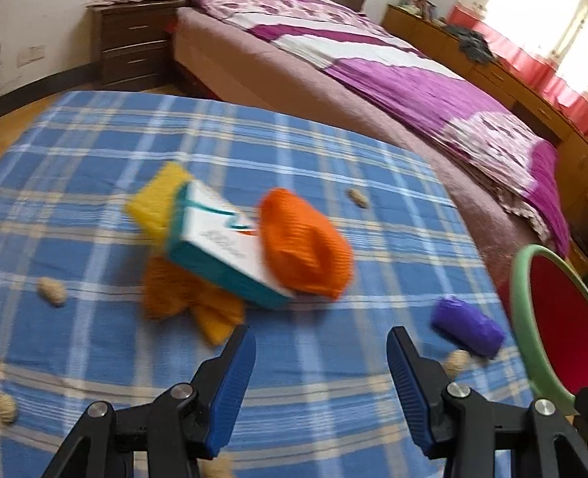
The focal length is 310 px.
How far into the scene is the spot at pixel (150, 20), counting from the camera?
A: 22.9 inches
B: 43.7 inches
B
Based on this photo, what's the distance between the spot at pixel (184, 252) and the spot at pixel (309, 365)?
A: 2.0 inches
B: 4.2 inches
B
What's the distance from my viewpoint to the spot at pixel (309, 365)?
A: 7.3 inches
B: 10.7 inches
A
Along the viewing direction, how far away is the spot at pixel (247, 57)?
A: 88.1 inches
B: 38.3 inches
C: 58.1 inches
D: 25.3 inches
B
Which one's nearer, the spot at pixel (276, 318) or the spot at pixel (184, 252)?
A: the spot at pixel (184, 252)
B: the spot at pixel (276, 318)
A
